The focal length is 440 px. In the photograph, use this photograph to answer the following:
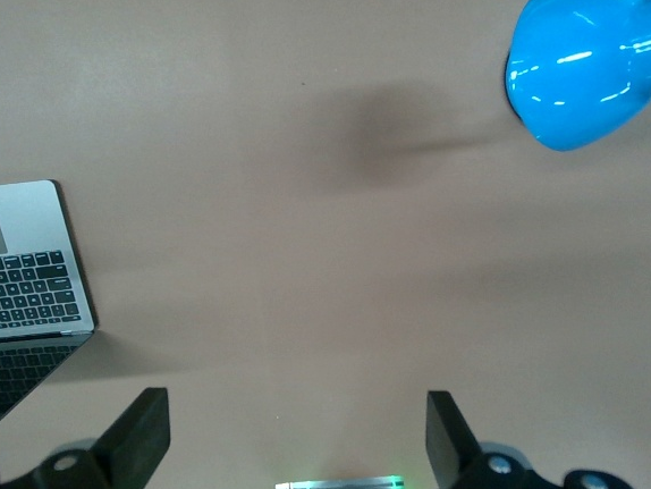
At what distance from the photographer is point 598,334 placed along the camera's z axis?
0.61 m

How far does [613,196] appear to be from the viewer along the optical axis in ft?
1.82

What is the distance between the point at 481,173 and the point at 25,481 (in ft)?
1.77

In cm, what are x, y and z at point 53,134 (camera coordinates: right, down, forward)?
(-33.7, -13.6, 54.1)

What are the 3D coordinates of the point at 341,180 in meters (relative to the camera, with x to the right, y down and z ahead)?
(0.021, -0.080, 0.553)

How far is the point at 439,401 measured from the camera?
0.453ft

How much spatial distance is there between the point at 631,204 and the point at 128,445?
2.080 ft

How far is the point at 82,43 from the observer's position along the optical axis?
0.51 m

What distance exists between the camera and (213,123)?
53.6cm

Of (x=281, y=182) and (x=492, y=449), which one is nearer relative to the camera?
(x=281, y=182)

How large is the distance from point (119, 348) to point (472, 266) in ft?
1.65

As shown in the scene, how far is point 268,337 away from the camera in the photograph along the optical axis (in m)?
0.61

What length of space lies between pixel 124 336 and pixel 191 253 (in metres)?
0.16

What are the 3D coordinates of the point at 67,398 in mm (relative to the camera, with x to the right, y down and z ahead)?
(-379, 227, 646)

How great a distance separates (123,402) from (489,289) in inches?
21.62

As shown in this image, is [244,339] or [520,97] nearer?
[520,97]

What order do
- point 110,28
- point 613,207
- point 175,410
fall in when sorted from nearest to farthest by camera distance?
point 110,28 < point 613,207 < point 175,410

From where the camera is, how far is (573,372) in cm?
62.3

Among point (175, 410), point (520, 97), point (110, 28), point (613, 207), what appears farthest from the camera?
point (175, 410)

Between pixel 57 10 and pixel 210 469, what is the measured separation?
654 millimetres

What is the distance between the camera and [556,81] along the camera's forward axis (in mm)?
290

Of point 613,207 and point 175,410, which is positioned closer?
point 613,207

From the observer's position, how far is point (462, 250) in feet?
1.89
